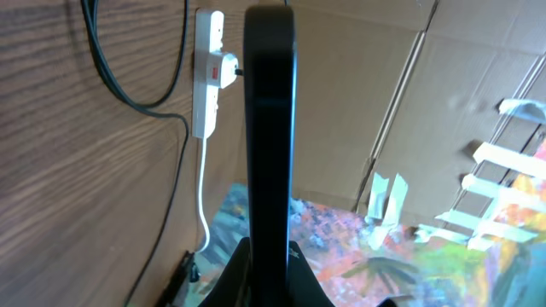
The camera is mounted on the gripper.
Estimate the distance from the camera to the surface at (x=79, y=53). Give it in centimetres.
21.2 cm.
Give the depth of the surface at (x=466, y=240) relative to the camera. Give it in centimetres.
95.9 cm.
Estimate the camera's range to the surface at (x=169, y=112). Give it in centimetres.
38.2 cm.
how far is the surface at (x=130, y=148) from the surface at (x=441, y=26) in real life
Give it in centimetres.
78.4 cm.
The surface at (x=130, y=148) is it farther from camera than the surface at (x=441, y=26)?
Nope.
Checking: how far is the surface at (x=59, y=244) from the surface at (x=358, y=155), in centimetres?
80.4 cm.
